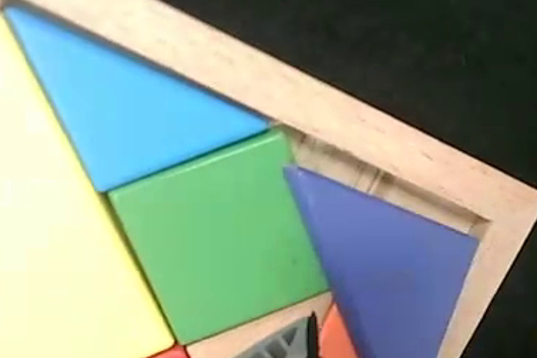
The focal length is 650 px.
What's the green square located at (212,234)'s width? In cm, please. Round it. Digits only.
3

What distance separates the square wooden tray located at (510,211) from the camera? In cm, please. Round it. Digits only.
14

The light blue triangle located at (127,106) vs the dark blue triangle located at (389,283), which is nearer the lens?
light blue triangle

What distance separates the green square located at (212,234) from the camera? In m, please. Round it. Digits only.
0.13

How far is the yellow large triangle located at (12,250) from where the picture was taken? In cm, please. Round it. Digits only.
12

